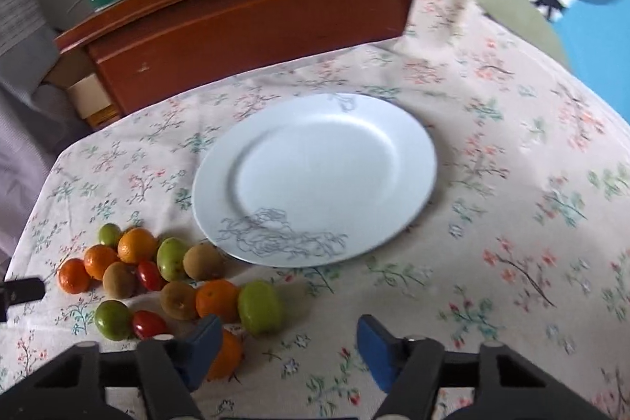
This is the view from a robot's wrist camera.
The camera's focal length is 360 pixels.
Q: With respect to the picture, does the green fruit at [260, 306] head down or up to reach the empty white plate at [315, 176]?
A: Up.
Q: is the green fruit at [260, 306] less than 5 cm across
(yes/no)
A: Yes.
